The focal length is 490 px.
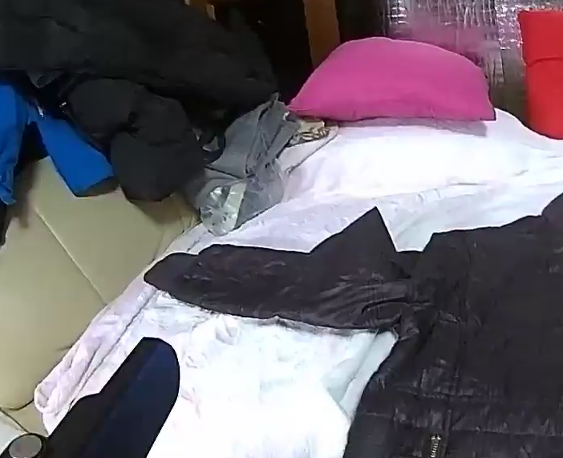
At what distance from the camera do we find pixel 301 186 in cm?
98.1

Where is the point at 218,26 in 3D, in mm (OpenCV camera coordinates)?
(-145, -416, 963)

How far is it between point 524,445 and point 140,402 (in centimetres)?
37.5

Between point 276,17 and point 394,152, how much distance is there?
0.528 meters

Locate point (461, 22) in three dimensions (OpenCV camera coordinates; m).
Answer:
(0.467, -0.558, 1.173)

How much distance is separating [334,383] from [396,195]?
18.62 inches

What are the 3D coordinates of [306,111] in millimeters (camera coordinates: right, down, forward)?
(47, -234, 962)

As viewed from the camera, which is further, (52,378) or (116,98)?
(116,98)

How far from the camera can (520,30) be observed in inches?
42.75

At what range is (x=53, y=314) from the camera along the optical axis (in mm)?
668

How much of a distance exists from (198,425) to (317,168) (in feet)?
1.954

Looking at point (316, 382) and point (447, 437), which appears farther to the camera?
point (316, 382)

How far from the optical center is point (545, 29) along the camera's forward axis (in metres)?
1.026

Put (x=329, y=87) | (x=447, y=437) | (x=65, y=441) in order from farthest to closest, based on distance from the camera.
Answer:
(x=329, y=87), (x=447, y=437), (x=65, y=441)

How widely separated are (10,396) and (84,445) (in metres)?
0.690

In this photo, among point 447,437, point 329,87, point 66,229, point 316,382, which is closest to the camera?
point 447,437

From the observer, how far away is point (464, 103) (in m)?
0.845

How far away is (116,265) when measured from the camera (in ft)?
2.519

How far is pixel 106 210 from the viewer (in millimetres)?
781

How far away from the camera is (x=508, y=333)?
1.527 feet

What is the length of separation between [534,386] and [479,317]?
11.4 centimetres

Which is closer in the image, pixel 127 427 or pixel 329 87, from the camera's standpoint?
pixel 127 427

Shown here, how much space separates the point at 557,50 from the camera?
1000 millimetres
